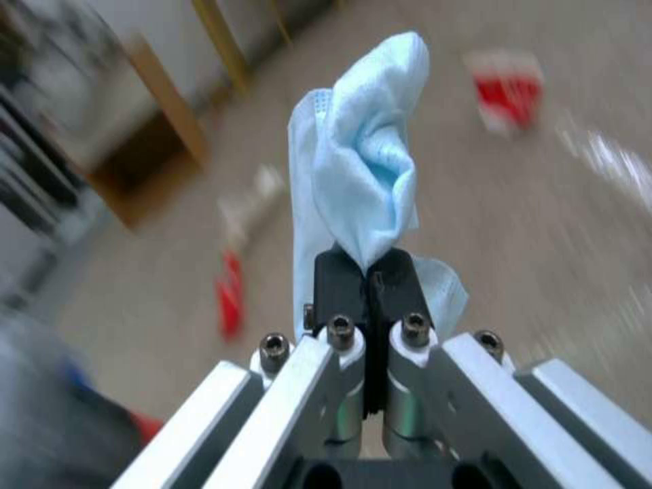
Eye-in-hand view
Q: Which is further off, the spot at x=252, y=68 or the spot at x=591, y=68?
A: The spot at x=252, y=68
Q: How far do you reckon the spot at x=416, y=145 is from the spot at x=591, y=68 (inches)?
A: About 14.0 inches
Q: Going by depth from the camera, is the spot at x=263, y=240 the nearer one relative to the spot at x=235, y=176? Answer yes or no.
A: Yes
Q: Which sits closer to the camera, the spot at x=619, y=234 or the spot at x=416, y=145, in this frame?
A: The spot at x=619, y=234
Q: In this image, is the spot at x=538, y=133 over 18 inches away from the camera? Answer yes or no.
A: Yes
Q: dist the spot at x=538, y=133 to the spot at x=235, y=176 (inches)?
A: About 40.3 inches
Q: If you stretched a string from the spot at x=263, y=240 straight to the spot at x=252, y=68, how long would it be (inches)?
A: About 57.2 inches
